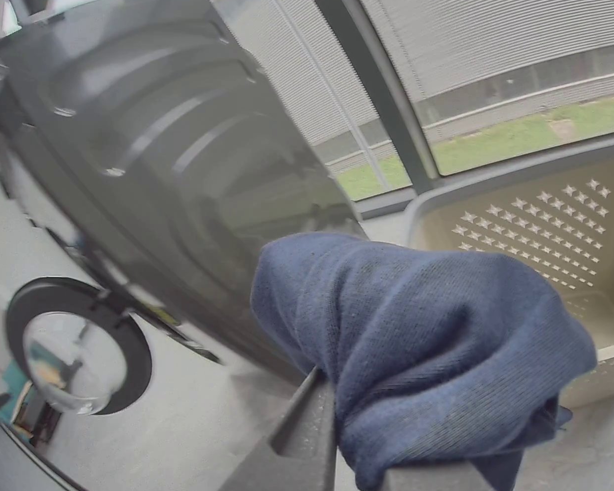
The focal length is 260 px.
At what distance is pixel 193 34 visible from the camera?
11.79 inches

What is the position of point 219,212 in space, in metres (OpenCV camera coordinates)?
(-0.111, -0.040, 0.321)

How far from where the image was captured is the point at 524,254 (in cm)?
34.5

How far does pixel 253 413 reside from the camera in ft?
2.295

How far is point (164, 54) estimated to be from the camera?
0.269 meters

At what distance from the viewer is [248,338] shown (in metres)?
0.326

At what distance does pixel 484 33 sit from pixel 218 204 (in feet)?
2.563

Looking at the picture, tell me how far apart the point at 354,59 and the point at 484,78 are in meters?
0.395

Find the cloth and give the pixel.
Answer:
(429, 350)

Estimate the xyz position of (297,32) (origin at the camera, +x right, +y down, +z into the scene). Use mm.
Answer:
(-49, -616, 610)

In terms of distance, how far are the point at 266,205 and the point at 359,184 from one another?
67.8 cm

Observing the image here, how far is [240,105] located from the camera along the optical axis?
362 mm

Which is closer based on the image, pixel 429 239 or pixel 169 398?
pixel 429 239

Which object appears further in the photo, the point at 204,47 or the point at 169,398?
the point at 169,398

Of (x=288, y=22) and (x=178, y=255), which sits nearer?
(x=178, y=255)

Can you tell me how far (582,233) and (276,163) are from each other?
520mm

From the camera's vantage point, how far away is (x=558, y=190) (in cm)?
25.2

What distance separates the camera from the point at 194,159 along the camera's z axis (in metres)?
0.301
